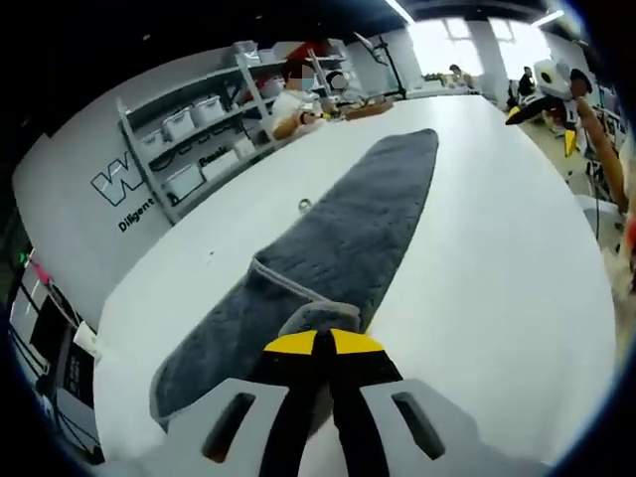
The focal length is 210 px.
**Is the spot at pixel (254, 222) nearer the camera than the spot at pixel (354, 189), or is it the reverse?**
spot at pixel (354, 189)

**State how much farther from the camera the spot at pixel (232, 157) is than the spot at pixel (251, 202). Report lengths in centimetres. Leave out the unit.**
169.8

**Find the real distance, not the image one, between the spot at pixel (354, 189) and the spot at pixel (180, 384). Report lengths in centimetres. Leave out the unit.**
35.9

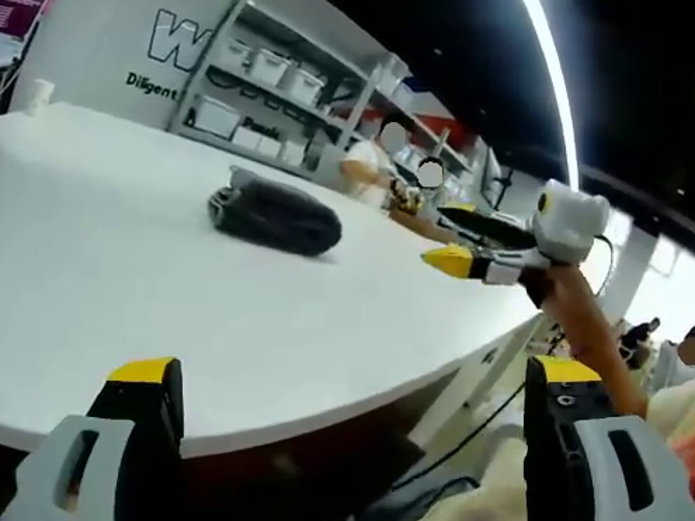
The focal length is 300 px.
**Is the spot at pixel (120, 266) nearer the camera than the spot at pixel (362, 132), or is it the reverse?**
spot at pixel (120, 266)

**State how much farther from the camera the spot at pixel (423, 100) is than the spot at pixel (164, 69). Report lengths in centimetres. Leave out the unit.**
207.1

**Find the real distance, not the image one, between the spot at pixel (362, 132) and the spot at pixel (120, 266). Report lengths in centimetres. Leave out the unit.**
330.0

